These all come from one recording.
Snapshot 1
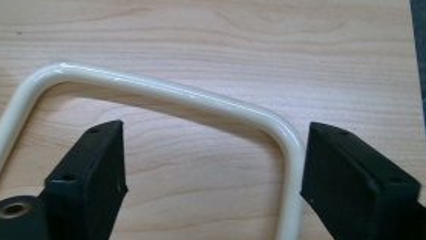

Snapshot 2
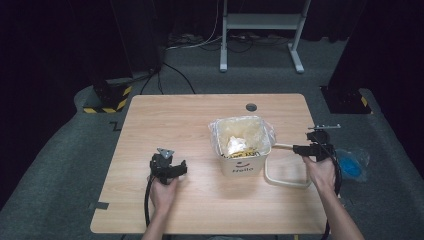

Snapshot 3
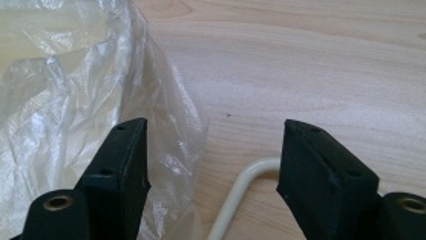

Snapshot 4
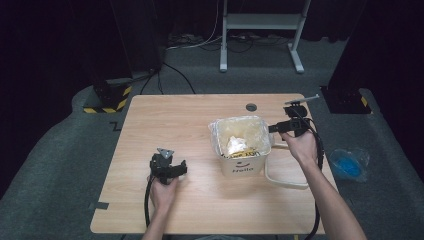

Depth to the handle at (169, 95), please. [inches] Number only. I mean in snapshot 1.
7.2
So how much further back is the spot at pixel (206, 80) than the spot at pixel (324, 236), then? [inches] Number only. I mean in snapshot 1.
1.0
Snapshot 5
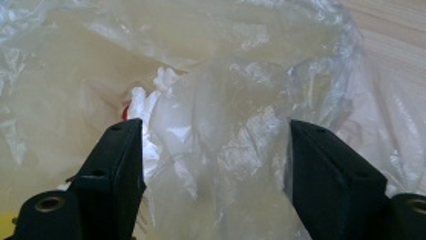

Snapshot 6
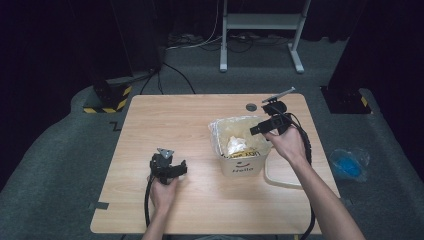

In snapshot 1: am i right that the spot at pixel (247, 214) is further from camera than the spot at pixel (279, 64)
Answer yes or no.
no
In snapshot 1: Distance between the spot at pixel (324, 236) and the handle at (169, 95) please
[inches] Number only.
4.2
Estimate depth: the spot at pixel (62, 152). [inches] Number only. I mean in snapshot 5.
7.4
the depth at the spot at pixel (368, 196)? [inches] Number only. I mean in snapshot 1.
2.9
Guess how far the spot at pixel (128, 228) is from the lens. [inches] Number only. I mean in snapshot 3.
2.9
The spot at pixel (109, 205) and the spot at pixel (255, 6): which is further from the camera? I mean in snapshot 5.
spot at pixel (255, 6)
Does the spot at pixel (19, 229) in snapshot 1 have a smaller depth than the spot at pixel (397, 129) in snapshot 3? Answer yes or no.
yes
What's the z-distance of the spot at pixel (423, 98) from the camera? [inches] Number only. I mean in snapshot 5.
10.2
